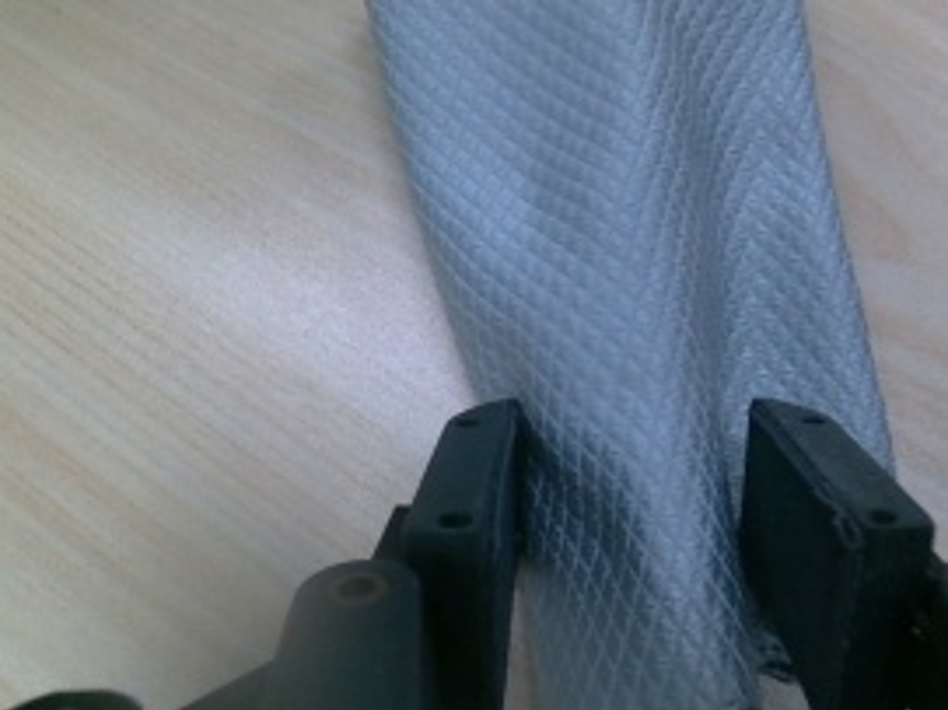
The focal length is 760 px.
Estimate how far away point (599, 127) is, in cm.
9.9
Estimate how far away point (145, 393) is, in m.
0.12
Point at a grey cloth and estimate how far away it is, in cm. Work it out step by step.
Position in the image: (610, 117)
Edges: (529, 413), (864, 338)
Size in the image = √((864 - 529)² + (413 - 338)²) = 343 px
Real size ≈ 4.6 cm
Depth = focal length · real size / size in the image = 760 · 4.6 / 343 = 10.2 cm
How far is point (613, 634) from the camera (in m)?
0.09
